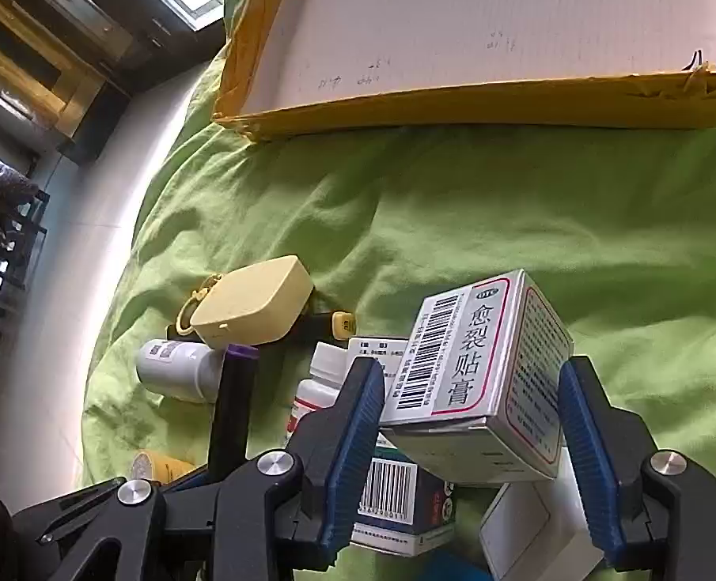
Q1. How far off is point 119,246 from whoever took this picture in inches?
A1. 67.1

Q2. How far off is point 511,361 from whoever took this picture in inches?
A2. 3.8

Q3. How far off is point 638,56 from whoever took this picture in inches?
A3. 6.4

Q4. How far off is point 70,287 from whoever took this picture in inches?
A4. 76.7

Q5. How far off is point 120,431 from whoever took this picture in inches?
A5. 11.6

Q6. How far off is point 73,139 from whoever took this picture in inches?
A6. 89.7

